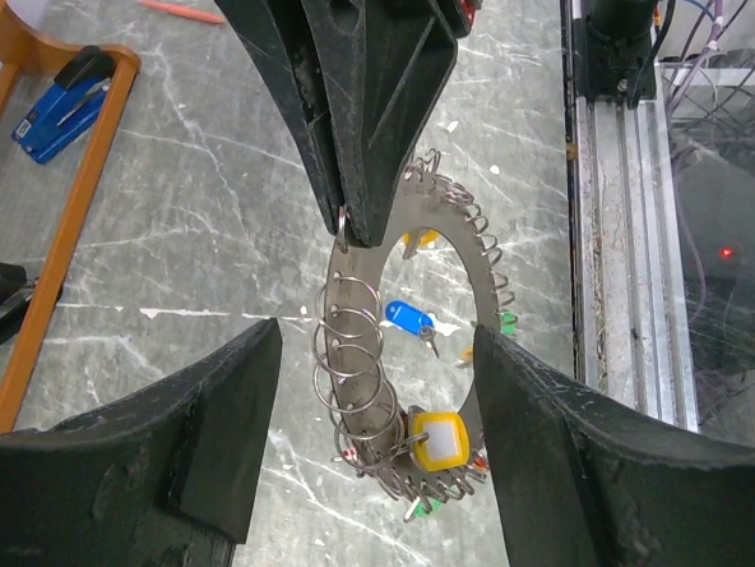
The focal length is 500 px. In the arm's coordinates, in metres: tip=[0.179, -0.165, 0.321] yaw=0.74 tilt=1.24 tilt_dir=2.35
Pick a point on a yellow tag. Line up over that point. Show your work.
Yellow tag: pixel (447, 448)
Spot straight below the gripper: (436, 423)
Offset right in the picture ~ 0.015 m
Offset up in the picture ~ -0.030 m
Picture right, in the arm's axes = (cos(yaw), sin(yaw)) = (cos(0.74), sin(0.74)) = (0.738, 0.674)
Picture up, in the arm's axes = (-sin(yaw), cos(yaw)) = (-0.674, 0.738)
Move = offset right * picture right + offset up * picture up = 0.015 * (0.738, 0.674) + (-0.030) * (-0.674, 0.738) = (0.031, -0.012) m
New position = tip + move = (0.179, -0.165) + (0.031, -0.012) = (0.210, -0.177) m
Length of the move = sqrt(0.031**2 + (-0.012)**2) = 0.033 m
Lined up before moving (within 0.02 m)? 0.033 >= 0.02, so no
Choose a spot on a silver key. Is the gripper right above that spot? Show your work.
Silver key: pixel (426, 333)
Spot straight below the gripper: (436, 423)
Offset right in the picture ~ -0.006 m
Offset up in the picture ~ 0.080 m
Picture right, in the arm's axes = (cos(yaw), sin(yaw)) = (cos(0.74), sin(0.74)) = (0.738, 0.674)
Picture up, in the arm's axes = (-sin(yaw), cos(yaw)) = (-0.674, 0.738)
Move = offset right * picture right + offset up * picture up = -0.006 * (0.738, 0.674) + 0.080 * (-0.674, 0.738) = (-0.058, 0.055) m
New position = tip + move = (0.179, -0.165) + (-0.058, 0.055) = (0.121, -0.110) m
Length of the move = sqrt((-0.058)**2 + 0.055**2) = 0.080 m
Lined up (within 0.02 m)? 0.080 >= 0.02, so no
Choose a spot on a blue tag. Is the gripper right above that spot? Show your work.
Blue tag: pixel (401, 314)
Spot straight below the gripper: (436, 423)
Offset right in the picture ~ -0.031 m
Offset up in the picture ~ 0.100 m
Picture right, in the arm's axes = (cos(yaw), sin(yaw)) = (cos(0.74), sin(0.74)) = (0.738, 0.674)
Picture up, in the arm's axes = (-sin(yaw), cos(yaw)) = (-0.674, 0.738)
Move = offset right * picture right + offset up * picture up = -0.031 * (0.738, 0.674) + 0.100 * (-0.674, 0.738) = (-0.090, 0.053) m
New position = tip + move = (0.179, -0.165) + (-0.090, 0.053) = (0.089, -0.112) m
Length of the move = sqrt((-0.090)**2 + 0.053**2) = 0.104 m
Lined up (within 0.02 m)? 0.104 >= 0.02, so no
